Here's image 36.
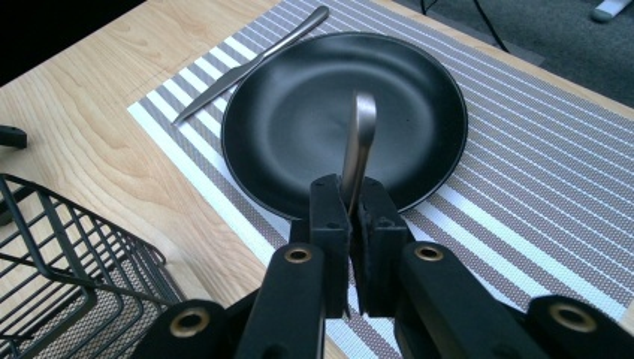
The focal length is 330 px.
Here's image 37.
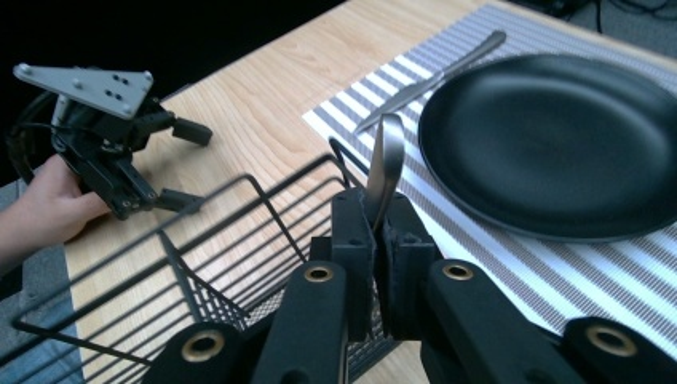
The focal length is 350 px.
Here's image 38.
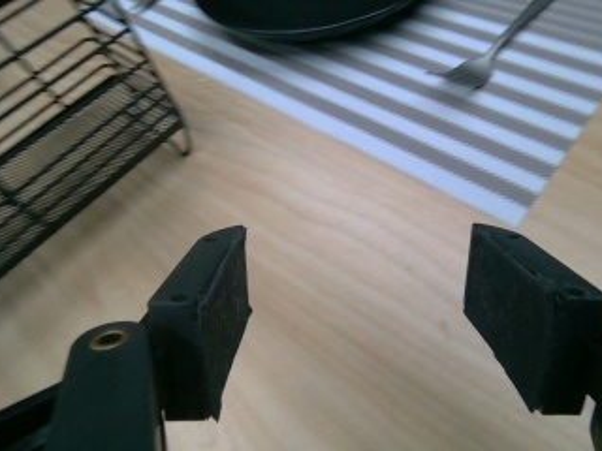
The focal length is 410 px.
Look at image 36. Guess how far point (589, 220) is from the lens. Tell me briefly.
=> About 241 millimetres.
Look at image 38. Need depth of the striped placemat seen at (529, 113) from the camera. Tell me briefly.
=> About 240 millimetres.
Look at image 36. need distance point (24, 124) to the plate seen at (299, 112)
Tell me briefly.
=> Around 326 millimetres.
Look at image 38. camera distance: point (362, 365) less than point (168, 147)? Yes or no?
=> Yes.
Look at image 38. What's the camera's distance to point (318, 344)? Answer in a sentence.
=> I'd say 194 millimetres.
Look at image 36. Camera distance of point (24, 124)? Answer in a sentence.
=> I'd estimate 372 millimetres.
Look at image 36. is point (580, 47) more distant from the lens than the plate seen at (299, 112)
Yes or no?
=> Yes.
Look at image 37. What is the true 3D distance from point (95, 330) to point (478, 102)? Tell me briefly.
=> Roughly 403 millimetres.
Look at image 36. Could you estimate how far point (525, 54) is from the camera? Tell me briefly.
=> Roughly 1179 millimetres.
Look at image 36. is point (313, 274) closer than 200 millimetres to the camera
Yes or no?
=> Yes.
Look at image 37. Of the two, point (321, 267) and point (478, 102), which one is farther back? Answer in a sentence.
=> It's point (478, 102).
